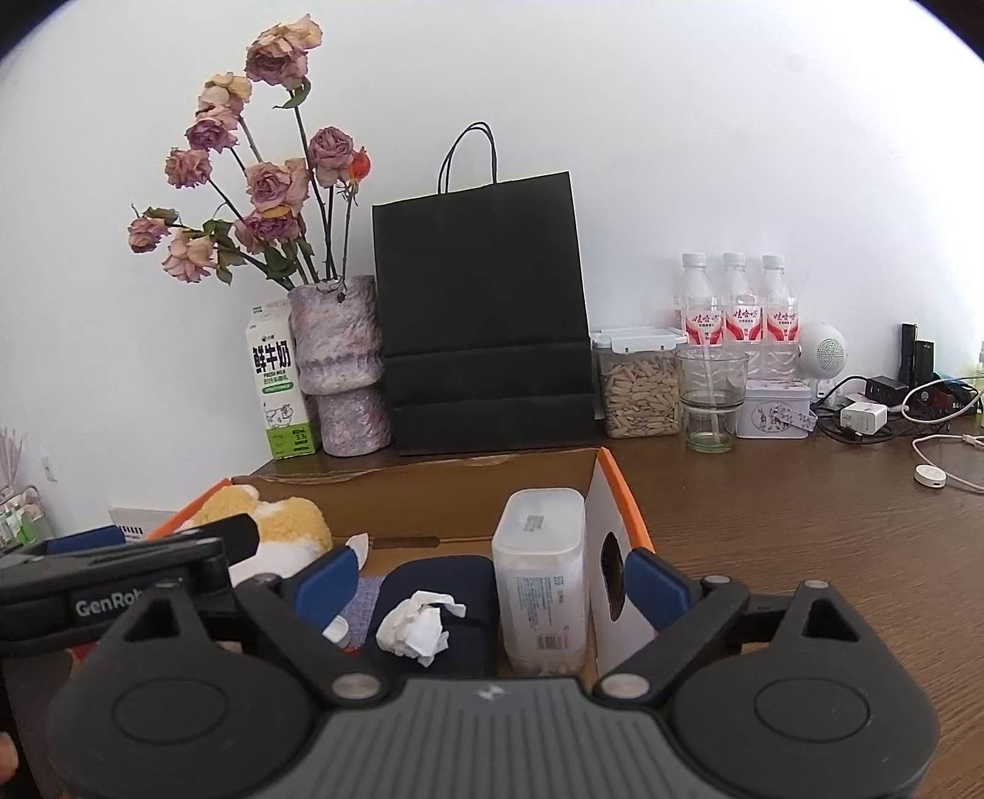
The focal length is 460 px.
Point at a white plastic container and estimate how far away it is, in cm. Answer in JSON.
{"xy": [538, 542], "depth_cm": 20.1}
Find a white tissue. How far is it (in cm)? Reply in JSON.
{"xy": [411, 630], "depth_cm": 17.6}
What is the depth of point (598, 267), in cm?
57.5
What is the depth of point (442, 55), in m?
0.49
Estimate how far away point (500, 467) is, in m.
0.34
